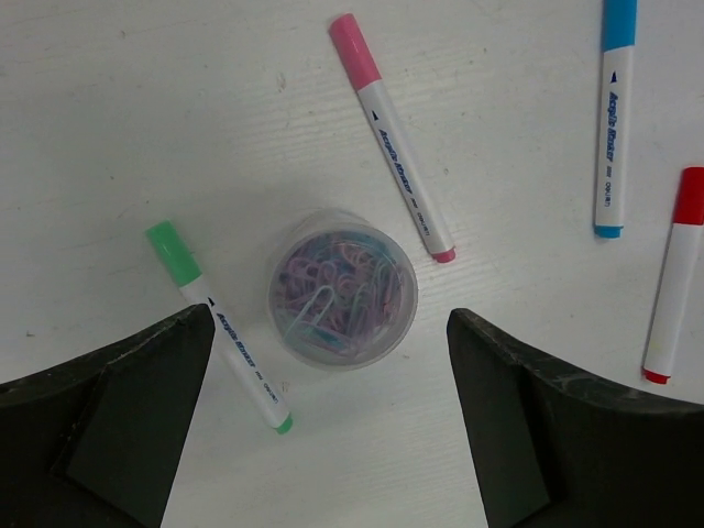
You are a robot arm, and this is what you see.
### Relative to the hand, does the green marker located at (162, 235) fall on the left or right?
A: right B: left
B: left

### How close are the fingertips to the pink marker located at (365, 77), distance-wise?
A: 25.1 cm B: 11.2 cm C: 7.5 cm D: 16.7 cm
B: 11.2 cm

### Give the along-axis distance from the fingertip plane to the green marker located at (162, 235).
A: 5.5 cm B: 8.1 cm
A: 5.5 cm

